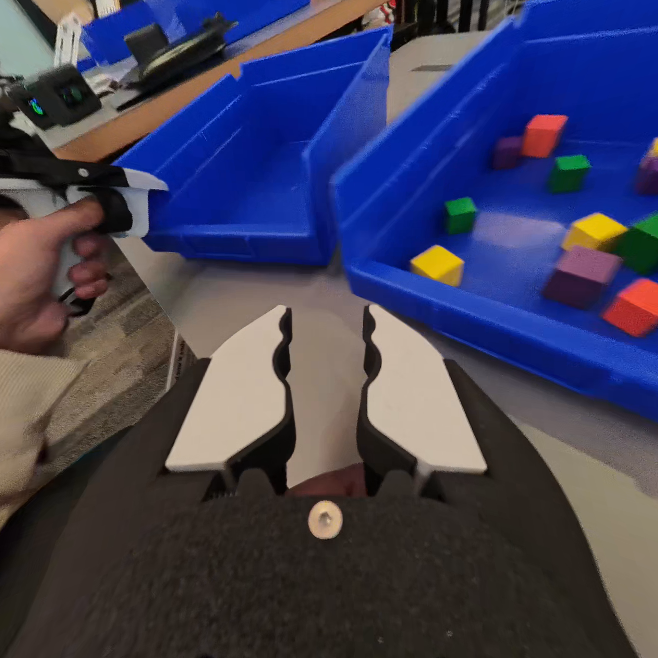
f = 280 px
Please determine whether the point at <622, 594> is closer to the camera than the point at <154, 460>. no
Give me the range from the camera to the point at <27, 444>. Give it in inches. 8.6 inches
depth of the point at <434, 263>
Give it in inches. 7.8 inches
